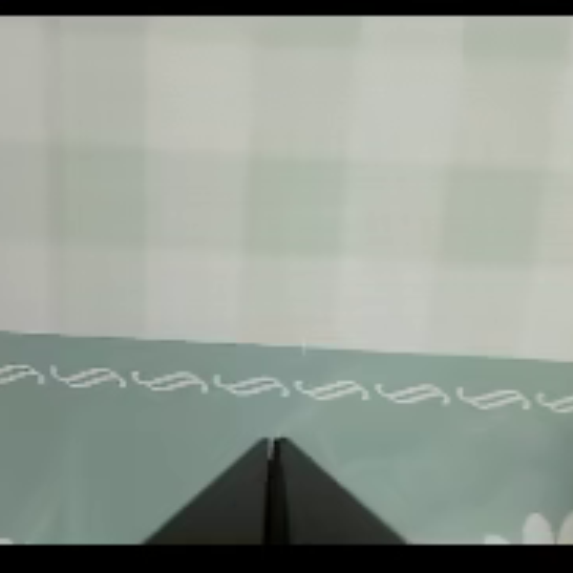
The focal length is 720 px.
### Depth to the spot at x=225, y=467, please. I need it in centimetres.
approx. 33.4 centimetres

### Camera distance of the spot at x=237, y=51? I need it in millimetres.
approx. 291 millimetres

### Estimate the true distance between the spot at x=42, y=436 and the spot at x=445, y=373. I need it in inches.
approx. 7.3 inches

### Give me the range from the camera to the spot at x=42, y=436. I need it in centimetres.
approx. 32.7 centimetres

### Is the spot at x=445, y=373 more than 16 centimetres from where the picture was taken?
yes

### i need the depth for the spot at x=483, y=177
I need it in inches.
approx. 12.0 inches

